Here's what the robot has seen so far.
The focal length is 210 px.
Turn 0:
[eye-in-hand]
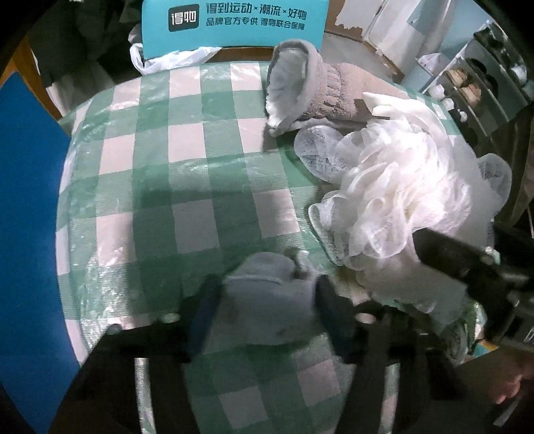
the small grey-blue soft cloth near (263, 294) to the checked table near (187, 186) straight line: 0.090 meters
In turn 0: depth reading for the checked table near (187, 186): 0.136 meters
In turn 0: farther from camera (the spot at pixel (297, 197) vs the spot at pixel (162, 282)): the spot at pixel (297, 197)
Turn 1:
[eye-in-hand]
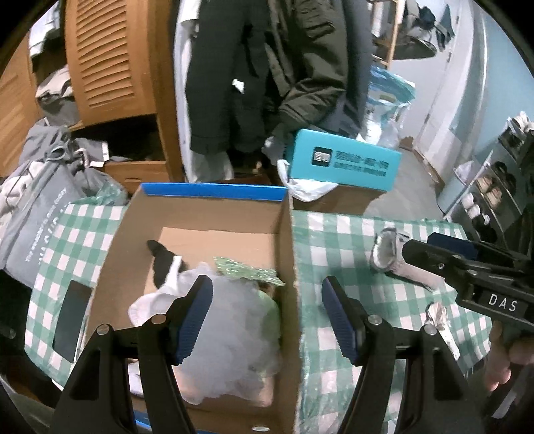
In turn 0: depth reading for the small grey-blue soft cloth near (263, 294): 0.104 meters
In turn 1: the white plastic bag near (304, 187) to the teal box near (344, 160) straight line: 0.135 meters
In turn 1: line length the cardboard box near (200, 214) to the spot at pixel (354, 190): 0.466 meters
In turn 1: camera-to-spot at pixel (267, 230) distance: 0.349 meters
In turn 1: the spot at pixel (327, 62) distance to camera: 0.356 meters
